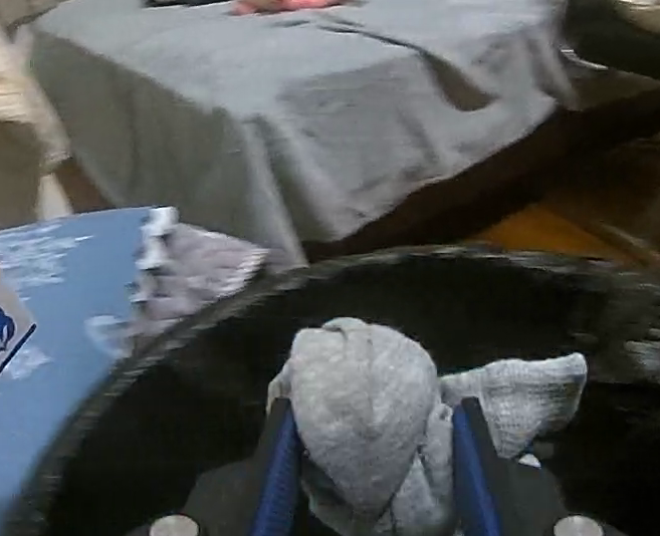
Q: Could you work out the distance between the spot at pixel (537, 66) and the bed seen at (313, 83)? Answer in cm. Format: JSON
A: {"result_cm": 52.9}
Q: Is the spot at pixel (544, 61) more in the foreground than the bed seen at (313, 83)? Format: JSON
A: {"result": false}
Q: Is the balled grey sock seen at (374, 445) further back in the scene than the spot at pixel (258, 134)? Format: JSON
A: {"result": false}
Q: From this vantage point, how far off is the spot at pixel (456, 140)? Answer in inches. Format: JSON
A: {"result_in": 42.8}
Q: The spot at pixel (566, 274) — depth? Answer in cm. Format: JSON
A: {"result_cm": 30.4}
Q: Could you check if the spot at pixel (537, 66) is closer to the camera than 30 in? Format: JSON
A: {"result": false}
